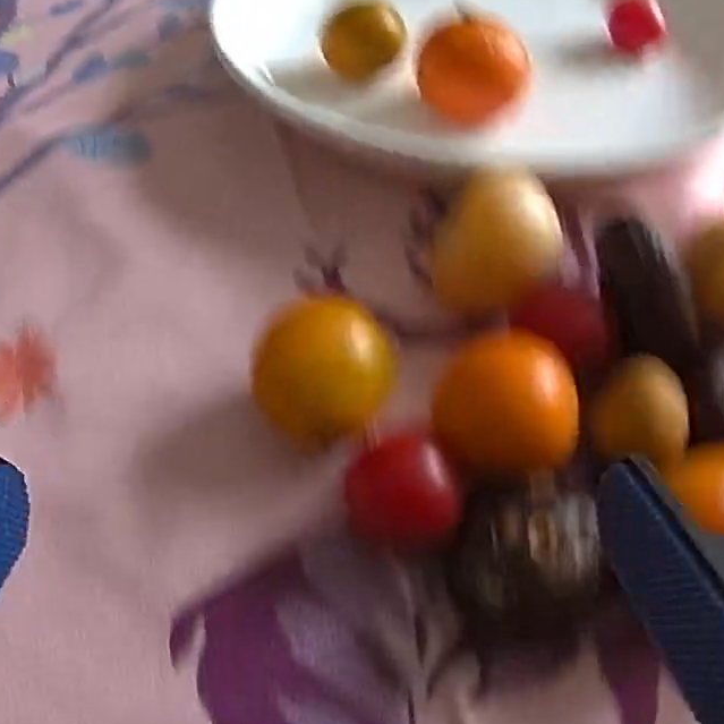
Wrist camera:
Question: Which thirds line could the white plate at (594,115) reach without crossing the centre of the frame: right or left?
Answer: right

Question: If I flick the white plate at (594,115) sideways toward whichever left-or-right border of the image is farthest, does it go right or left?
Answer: left

